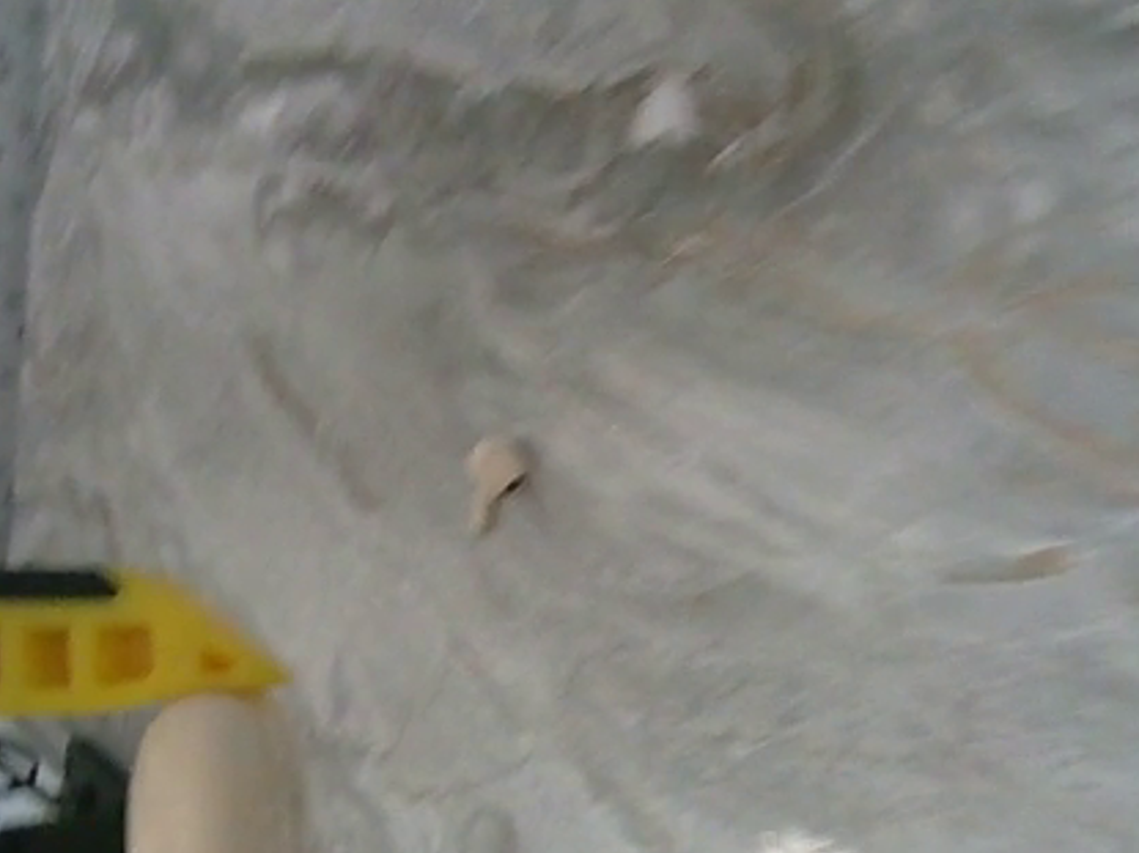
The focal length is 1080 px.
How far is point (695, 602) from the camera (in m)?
0.273
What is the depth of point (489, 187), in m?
0.333
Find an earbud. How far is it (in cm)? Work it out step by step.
Position in the image: (495, 475)
Edges: (470, 503), (518, 439)
Size in the image = √((518 - 470)² + (503 - 439)²) = 80 px
True size ≈ 2.6 cm
Depth = focal length × true size / size in the image = 1080 × 2.6 / 80 = 35.1 cm
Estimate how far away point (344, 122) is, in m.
0.396
